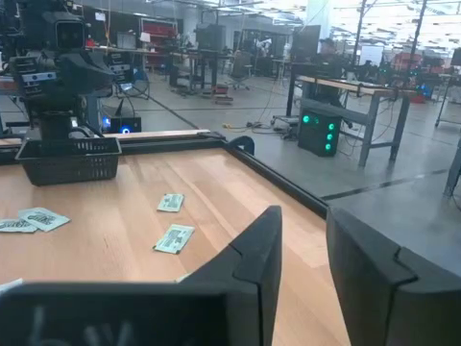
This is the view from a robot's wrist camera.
Question: From this photo, how wide is the shallow black slotted bin seen at [61, 161]? I need it in cm. Round it. Tell me briefly.
Answer: Best guess: 7cm.

Question: How far off is the shallow black slotted bin seen at [61, 161] from whoever took this picture? I need it in cm. Round it. Tell me briefly.
Answer: Roughly 52cm.

